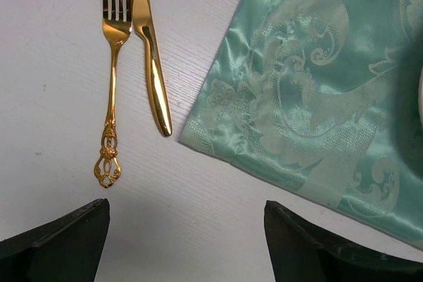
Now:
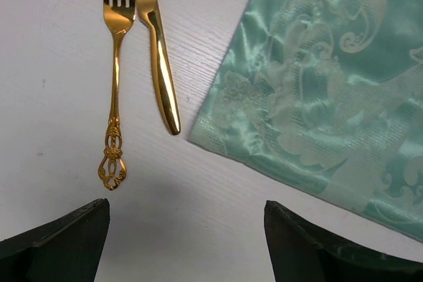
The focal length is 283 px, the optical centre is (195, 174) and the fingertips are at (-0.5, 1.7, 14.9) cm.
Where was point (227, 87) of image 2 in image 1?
[214, 93]
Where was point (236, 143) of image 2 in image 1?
[223, 143]
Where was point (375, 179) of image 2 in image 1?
[347, 177]
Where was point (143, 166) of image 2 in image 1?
[136, 166]
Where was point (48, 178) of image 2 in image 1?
[45, 177]
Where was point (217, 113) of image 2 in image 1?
[205, 116]
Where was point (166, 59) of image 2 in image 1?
[159, 68]
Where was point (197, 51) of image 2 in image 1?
[187, 61]
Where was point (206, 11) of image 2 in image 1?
[195, 27]
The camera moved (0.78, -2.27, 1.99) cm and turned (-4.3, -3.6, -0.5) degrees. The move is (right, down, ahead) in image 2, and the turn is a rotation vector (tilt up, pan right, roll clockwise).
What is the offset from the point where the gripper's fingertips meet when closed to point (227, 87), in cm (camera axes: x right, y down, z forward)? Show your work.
In image 1: (214, 93)
Lens distortion: small
Corrected for the turn = (214, 93) rotated by (4.3, 3.6, 0.5) degrees = (233, 69)
Shift in y = 69 - 87 = -18 px
Pixels from centre = 69 - 174 = -105 px
Depth = (focal length × move down - pixels from centre × move ahead) / shift = (283 × (-2.27) - (-105) × 1.99) / (-18) = (-642.41 - (-208.95)) / (-18) = -433.46 / (-18) = 24.1 cm
Right of the camera = (x - centre x) × depth / focal length = (227 - 195) × 24.1 / 283 = 2.7 cm
Down from the camera = (y - centre y) × depth / focal length = (87 - 174) × 24.1 / 283 = -7.4 cm
From the fingertips = (right, down, depth) - fingertips = (2.7, -7.4, 24.1) - (-0.5, 1.7, 14.9) = (3.2, -9.1, 9.2) cm
Between the fingers? no
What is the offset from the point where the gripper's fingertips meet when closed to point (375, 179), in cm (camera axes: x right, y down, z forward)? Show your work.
In image 1: (347, 177)
Lens distortion: small
Corrected for the turn = (347, 177) rotated by (4.3, 3.6, 0.5) degrees = (371, 157)
Shift in y = 157 - 179 = -22 px
Pixels from centre = 157 - 174 = -17 px
Depth = (focal length × move down - pixels from centre × move ahead) / shift = (283 × (-2.27) - (-17) × 1.99) / (-22) = (-642.41 - (-33.83)) / (-22) = -608.58 / (-22) = 27.7 cm
Right of the camera ≈ 17.9 cm
Down from the camera ≈ 0.5 cm
From the fingertips = (right, down, depth) - fingertips = (17.9, 0.5, 27.7) - (-0.5, 1.7, 14.9) = (18.4, -1.2, 12.8) cm
Between the fingers? no
